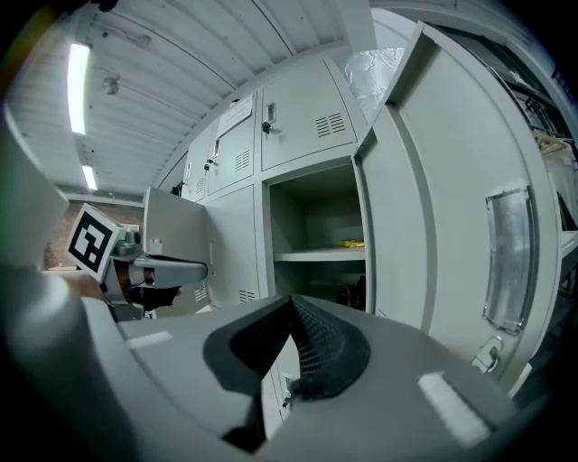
Depth to point (392, 175), please. (Unit: centimetres) -> 15 cm
Depth to point (274, 229), please. (Unit: centimetres) -> 44 cm
Depth to point (283, 197), please. (Unit: centimetres) -> 50 cm
Depth to point (283, 277), please. (Unit: centimetres) -> 44 cm
Depth to point (264, 137), please. (Unit: centimetres) -> 37 cm
Depth to point (338, 161), please. (Unit: centimetres) -> 28 cm
